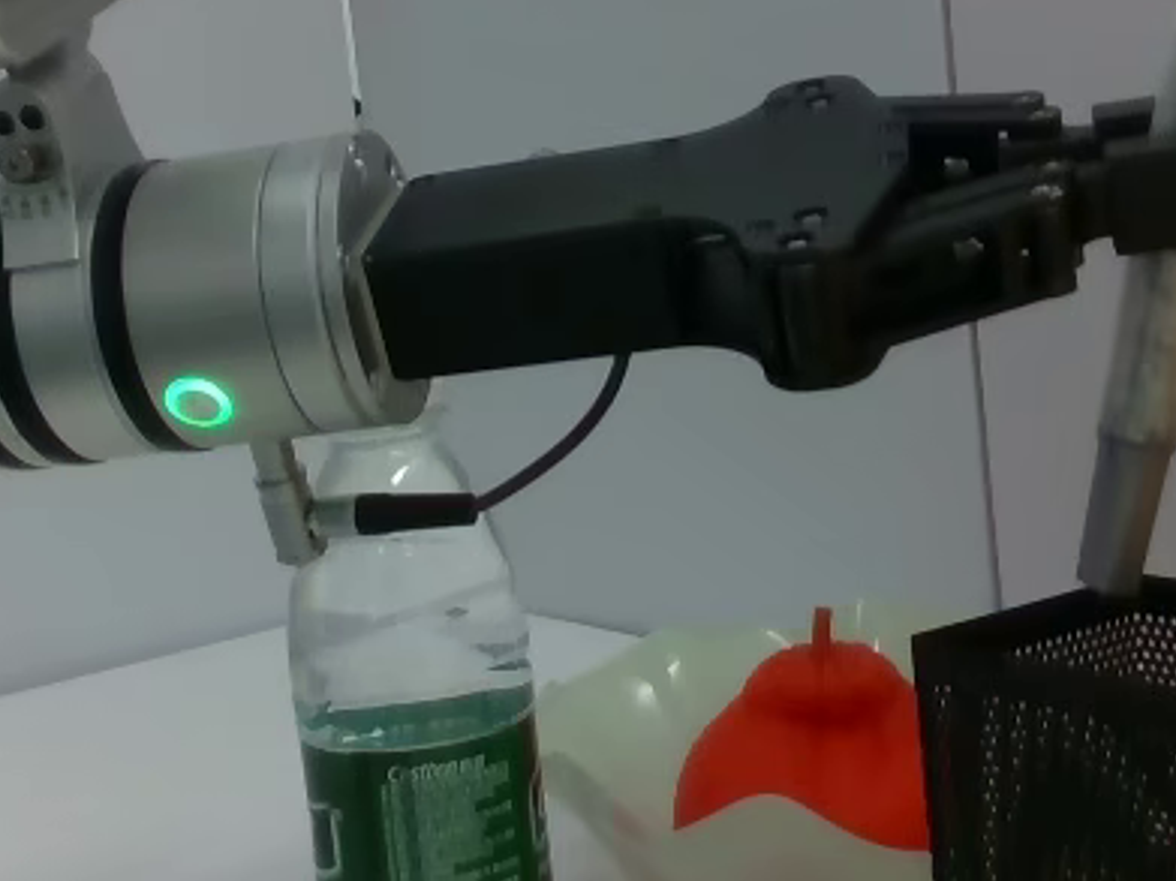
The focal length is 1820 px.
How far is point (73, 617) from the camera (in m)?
0.90
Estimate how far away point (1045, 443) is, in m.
0.64
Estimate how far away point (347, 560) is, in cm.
43.7
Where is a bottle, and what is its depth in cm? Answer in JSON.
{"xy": [413, 678], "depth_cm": 43.0}
